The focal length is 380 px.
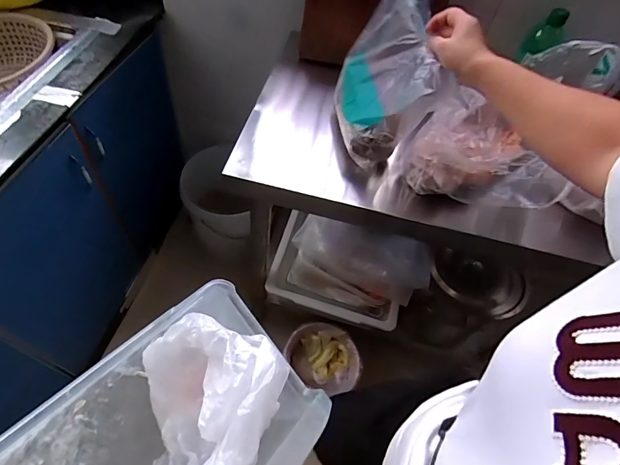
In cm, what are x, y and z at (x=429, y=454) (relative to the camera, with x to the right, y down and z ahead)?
(11.2, 21.3, 38.9)

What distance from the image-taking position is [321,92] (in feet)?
2.999

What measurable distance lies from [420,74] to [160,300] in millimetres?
1155

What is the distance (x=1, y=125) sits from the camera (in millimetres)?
663

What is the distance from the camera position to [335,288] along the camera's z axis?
110.7 cm

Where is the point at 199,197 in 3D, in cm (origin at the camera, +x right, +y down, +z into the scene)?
(-33.9, -10.7, 112.1)

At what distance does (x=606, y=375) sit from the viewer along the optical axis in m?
0.209

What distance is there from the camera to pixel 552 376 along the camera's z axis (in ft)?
0.760

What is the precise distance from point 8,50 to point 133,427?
997 mm

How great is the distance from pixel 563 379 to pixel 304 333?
962mm

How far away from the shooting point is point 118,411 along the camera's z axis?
46.7 centimetres

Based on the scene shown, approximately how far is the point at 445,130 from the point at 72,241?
1029mm

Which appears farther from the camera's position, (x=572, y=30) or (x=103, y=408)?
(x=572, y=30)

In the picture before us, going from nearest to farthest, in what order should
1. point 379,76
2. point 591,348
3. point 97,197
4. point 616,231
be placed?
1. point 591,348
2. point 616,231
3. point 379,76
4. point 97,197

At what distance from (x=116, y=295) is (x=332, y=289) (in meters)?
0.736

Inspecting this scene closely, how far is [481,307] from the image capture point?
39.65 inches

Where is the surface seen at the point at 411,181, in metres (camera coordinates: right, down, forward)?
(0.173, -0.090, 0.685)

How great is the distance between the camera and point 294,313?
1204mm

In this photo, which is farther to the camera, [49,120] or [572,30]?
[572,30]

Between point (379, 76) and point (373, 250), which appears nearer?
point (379, 76)

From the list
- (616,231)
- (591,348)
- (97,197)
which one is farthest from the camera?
(97,197)

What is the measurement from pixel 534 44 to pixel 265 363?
0.833 metres

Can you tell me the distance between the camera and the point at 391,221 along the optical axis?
2.192 feet
